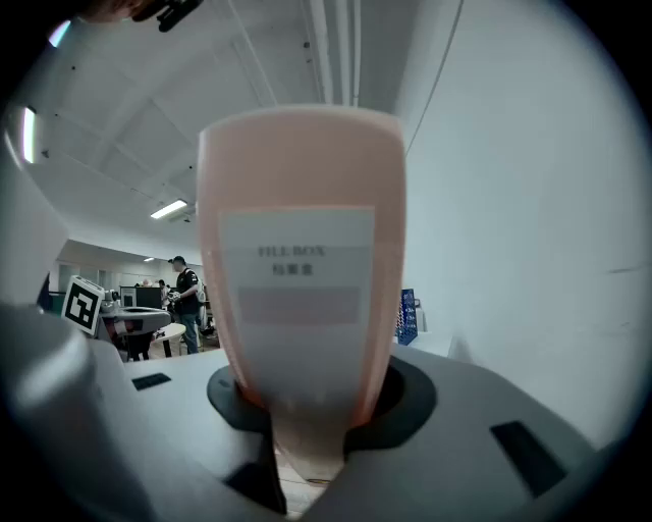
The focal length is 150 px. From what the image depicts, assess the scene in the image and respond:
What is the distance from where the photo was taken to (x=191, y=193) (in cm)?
415.8

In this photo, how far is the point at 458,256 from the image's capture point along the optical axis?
0.734 meters

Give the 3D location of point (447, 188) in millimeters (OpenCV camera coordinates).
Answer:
(749, -422, 732)

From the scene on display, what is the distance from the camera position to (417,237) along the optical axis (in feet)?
4.073

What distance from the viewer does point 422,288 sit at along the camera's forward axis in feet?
4.027

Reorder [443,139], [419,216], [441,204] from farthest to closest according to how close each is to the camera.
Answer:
[419,216] > [441,204] > [443,139]

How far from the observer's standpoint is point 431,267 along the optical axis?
41.61 inches

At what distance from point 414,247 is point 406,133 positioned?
1011 mm

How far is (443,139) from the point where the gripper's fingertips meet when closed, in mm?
1151

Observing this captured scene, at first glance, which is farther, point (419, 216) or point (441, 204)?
point (419, 216)

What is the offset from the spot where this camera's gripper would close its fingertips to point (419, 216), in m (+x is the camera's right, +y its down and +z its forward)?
(0.809, -0.400, 1.040)

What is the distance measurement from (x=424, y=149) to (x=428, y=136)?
10.8 cm

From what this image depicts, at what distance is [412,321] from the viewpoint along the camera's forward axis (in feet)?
2.943

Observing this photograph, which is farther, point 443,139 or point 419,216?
point 419,216

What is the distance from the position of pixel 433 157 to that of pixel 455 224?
0.473 metres

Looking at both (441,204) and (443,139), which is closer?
(443,139)

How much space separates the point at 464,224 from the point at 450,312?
1.893ft

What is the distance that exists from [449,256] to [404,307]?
0.443 meters

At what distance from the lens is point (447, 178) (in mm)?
708

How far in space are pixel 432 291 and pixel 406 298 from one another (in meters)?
0.350

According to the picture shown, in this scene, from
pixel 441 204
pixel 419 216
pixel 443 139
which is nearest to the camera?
pixel 443 139

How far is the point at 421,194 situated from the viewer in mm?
1046

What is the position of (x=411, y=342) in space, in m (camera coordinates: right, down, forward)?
(0.545, 0.524, 0.813)

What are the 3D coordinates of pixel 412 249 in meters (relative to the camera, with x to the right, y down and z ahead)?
(0.856, -0.084, 1.367)

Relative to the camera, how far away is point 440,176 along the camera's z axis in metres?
0.769
